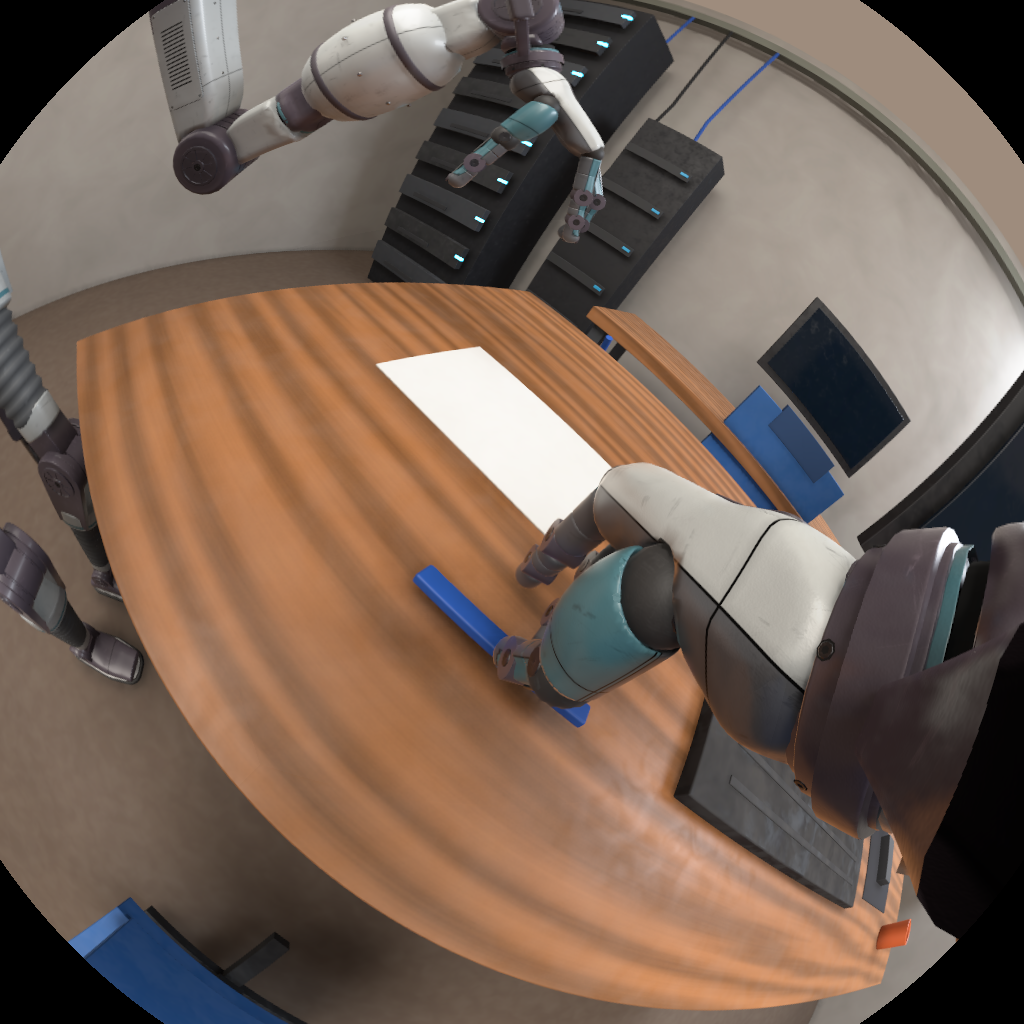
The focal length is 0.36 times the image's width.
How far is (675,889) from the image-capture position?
0.533ft

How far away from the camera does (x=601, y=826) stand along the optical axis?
18.4cm

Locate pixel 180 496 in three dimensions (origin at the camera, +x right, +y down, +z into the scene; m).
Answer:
(-0.215, -0.010, 0.175)

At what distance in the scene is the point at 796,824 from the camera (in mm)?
225

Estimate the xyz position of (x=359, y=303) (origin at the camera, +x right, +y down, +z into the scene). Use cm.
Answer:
(-20.0, -27.4, 40.9)

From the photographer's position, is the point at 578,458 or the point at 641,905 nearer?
the point at 641,905

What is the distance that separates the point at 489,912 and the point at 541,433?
17.01 inches

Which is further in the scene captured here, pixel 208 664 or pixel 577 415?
pixel 577 415

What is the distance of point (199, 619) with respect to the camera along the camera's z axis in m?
0.148

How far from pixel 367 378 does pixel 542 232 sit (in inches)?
84.82

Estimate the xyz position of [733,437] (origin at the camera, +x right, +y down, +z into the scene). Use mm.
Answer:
(724, -243, 1055)

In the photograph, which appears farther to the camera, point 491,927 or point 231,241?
point 231,241

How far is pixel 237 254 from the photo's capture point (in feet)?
5.101

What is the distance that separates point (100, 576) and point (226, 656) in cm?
85.9

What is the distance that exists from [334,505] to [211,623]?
116 millimetres

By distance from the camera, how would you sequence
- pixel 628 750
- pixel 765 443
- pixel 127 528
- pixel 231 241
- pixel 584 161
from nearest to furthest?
pixel 127 528 < pixel 628 750 < pixel 584 161 < pixel 765 443 < pixel 231 241

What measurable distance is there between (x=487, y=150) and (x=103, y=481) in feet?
1.447

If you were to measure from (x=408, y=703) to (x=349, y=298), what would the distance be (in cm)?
47.5

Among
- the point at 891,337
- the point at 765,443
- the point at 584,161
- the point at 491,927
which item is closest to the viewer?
the point at 491,927

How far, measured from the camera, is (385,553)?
0.237 metres

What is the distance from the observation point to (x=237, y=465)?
210 millimetres

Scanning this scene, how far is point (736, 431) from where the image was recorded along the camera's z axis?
41.65 inches

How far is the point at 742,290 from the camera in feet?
4.928
